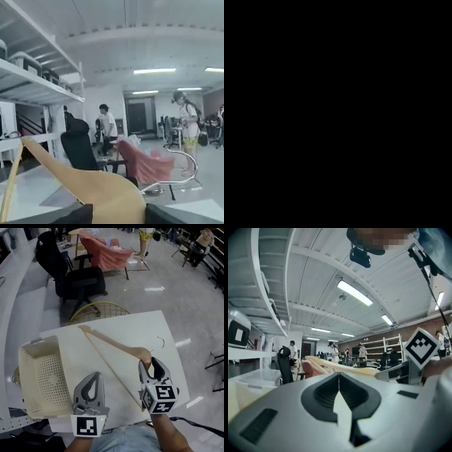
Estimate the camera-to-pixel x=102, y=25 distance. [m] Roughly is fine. About 2.3 metres.
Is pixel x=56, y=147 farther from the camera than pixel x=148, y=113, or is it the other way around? Pixel x=148, y=113.
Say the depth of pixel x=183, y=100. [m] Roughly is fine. About 2.2 metres.
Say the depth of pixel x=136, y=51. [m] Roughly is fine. About 3.3 metres.
